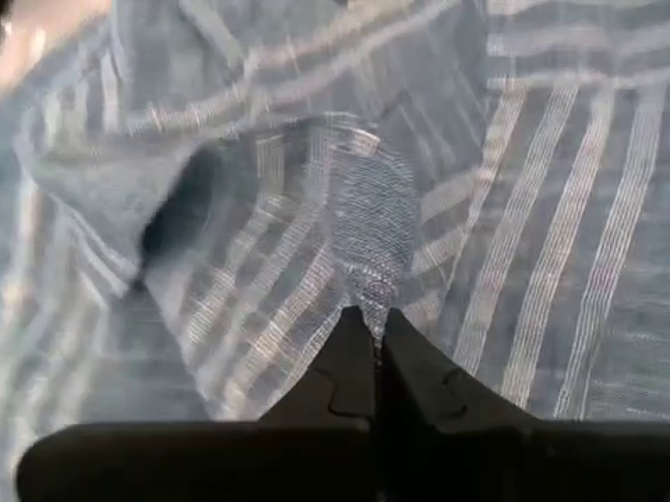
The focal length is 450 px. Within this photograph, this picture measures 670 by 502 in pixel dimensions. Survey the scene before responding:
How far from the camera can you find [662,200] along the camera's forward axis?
135mm

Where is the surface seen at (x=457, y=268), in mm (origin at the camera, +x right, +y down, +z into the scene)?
(39, 6, 147)

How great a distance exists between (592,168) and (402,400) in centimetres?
11.3

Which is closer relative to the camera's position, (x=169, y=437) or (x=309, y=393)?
(x=169, y=437)

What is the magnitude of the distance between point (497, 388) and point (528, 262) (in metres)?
0.039

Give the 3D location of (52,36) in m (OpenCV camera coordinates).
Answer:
(-0.162, -0.123, 0.254)

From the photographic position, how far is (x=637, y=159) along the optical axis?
0.472ft

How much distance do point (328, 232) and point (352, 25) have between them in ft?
0.305

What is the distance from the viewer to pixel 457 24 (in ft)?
0.552

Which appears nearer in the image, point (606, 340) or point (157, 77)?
point (606, 340)

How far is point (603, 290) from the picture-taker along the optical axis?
0.432 feet

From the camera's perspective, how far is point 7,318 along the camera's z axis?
0.183 metres

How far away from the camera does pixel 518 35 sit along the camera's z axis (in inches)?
6.29

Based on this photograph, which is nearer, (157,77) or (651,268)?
(651,268)

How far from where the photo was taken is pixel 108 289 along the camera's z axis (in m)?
0.178

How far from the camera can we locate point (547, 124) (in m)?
0.154

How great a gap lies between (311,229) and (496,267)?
0.060 metres
